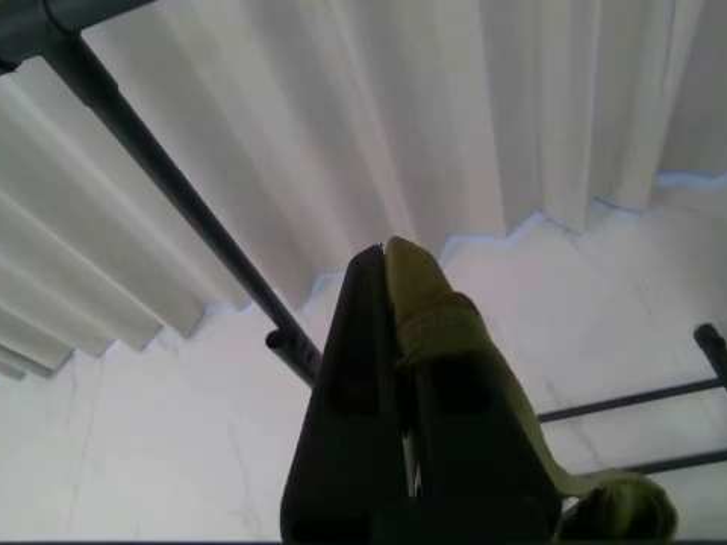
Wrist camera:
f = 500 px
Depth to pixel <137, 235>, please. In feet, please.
About 4.1ft.
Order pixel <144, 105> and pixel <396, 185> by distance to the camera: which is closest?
Pixel <144, 105>.
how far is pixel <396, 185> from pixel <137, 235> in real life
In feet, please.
About 2.3ft.
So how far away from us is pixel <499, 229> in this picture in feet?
About 4.5ft.
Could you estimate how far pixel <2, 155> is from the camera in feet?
About 3.2ft.
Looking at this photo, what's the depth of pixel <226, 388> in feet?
About 4.6ft.
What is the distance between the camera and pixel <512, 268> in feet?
About 4.5ft.
